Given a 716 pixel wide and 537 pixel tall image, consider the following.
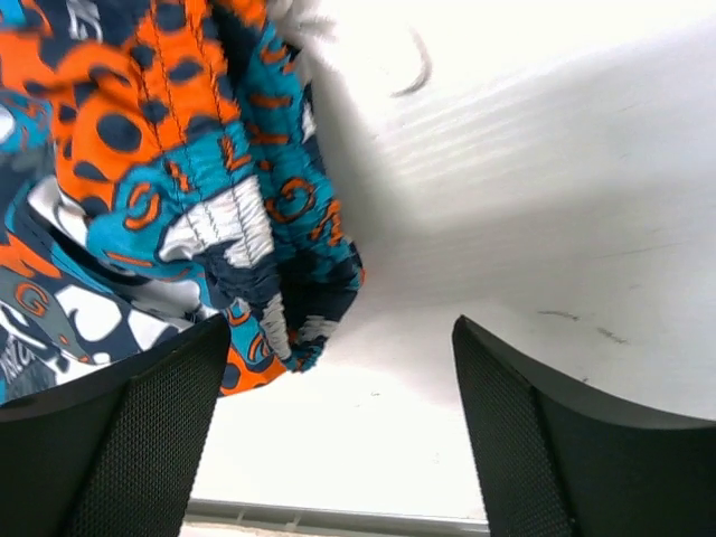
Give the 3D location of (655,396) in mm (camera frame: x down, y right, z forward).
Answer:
(50, 123, 179)

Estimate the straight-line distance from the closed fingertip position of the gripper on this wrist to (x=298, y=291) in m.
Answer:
0.028

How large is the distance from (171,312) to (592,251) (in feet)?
0.562

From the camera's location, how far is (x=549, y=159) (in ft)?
0.476

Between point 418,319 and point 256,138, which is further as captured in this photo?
point 418,319

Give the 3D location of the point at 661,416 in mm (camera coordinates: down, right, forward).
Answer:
(23, 49, 70)

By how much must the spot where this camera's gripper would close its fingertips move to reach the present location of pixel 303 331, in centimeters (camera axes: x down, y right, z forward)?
(0.5, -1.4, 1.6)

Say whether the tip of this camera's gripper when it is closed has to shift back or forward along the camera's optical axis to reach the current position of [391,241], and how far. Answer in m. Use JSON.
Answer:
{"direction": "forward", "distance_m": 0.031}

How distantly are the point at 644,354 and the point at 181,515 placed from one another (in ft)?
0.564

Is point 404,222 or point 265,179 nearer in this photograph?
point 265,179

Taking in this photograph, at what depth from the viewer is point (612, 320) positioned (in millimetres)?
168

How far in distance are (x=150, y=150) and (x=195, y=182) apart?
1.7 cm

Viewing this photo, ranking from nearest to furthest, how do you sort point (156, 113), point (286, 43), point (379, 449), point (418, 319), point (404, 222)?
point (156, 113)
point (286, 43)
point (404, 222)
point (418, 319)
point (379, 449)

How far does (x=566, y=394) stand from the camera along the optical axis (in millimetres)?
83

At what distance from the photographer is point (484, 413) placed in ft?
0.378

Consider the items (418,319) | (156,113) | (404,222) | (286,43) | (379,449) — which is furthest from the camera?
(379,449)

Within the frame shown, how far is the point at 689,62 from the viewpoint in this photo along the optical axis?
12.1cm

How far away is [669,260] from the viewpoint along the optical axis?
0.150 m

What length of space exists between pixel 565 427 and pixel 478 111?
0.354ft

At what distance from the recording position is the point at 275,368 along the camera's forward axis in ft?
0.584

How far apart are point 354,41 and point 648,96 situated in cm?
9.2

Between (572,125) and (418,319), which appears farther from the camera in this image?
(418,319)

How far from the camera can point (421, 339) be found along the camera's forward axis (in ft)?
0.664

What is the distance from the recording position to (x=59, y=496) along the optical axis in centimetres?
6.7

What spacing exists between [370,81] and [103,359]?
181 mm

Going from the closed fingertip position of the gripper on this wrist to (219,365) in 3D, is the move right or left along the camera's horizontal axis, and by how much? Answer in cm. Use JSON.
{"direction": "left", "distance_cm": 3.8}

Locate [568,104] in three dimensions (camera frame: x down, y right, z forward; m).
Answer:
(-0.053, 0.065, 0.135)
